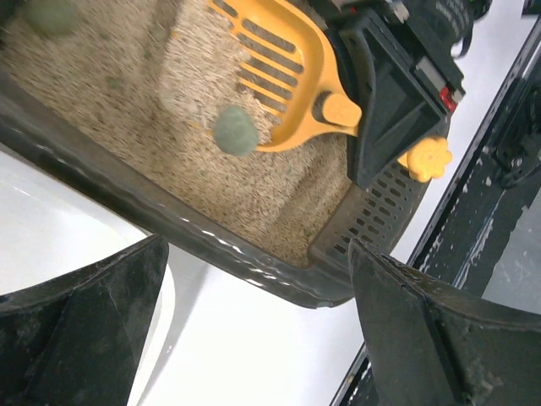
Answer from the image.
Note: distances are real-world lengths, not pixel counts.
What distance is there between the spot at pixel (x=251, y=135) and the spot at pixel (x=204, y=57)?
Looks like 2.4in.

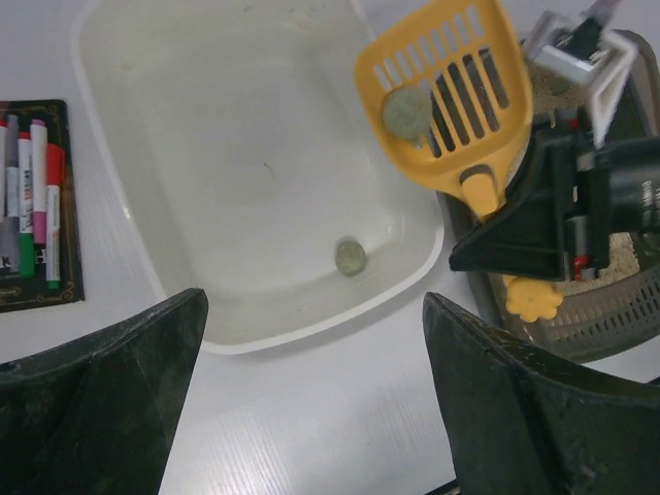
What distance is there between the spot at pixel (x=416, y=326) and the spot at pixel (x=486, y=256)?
Looks like 7.4in.

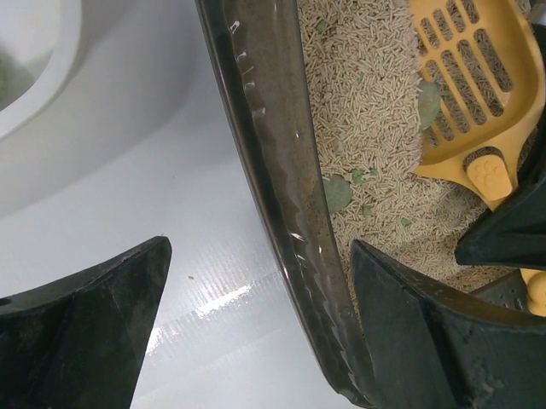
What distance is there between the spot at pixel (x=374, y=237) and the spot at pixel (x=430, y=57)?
Looks like 5.3in.

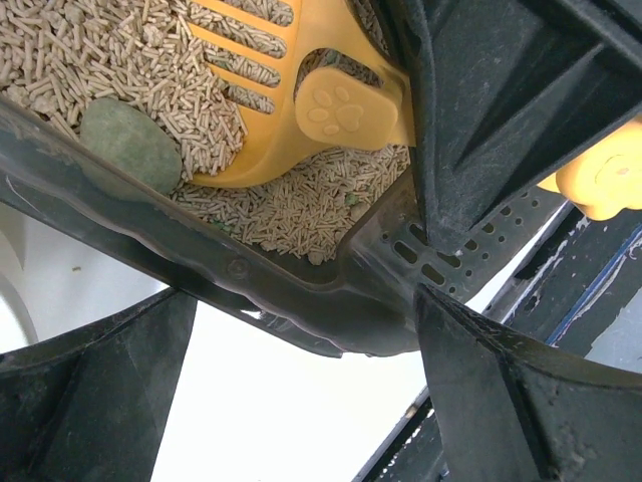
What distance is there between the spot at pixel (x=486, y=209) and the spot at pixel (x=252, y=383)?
Looks like 6.7in.

